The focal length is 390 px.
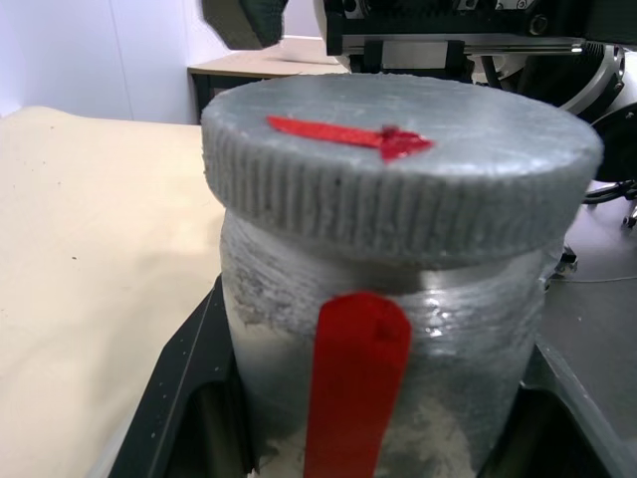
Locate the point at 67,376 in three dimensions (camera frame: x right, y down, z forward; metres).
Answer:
(-0.131, 0.072, 0.203)

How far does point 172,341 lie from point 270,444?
0.075ft

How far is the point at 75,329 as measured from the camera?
9.14 inches

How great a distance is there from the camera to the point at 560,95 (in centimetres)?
21.4

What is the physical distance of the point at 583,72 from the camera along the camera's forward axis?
20.7cm

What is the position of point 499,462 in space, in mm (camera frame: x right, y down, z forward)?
(30, 36, 63)

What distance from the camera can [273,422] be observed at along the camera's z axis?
0.059m

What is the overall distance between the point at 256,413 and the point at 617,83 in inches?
10.18

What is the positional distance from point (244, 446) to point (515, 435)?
4.4cm

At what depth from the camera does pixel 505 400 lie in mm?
59

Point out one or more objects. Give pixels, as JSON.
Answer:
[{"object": "red label", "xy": [353, 383]}]

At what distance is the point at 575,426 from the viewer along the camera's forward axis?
2.16 inches

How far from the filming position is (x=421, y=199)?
0.048 meters

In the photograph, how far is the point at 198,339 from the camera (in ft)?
0.211
